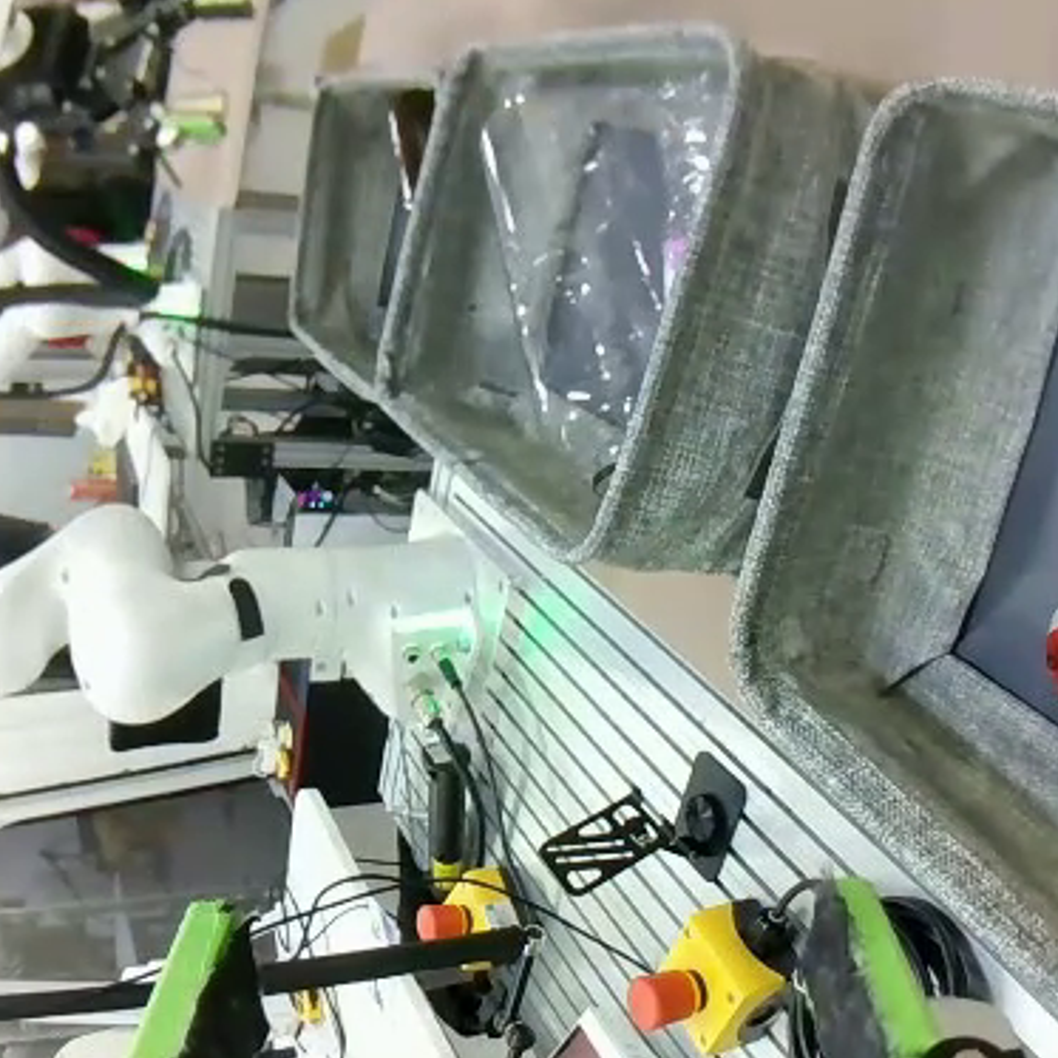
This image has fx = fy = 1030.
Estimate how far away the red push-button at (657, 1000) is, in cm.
66.8
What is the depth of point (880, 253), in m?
0.298
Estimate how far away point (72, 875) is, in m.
3.468
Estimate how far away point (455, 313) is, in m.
0.614
